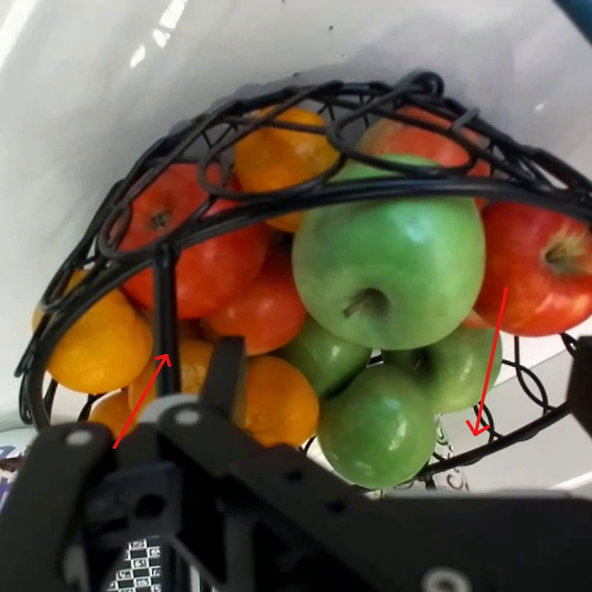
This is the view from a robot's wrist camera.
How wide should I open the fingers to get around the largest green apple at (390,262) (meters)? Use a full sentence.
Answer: A grasp on the largest green apple at (390,262) requires a jaw opening of about 0.066 m.
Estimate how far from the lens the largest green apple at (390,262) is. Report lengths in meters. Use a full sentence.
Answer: The camera sees the largest green apple at (390,262) at a depth of 0.199 m.
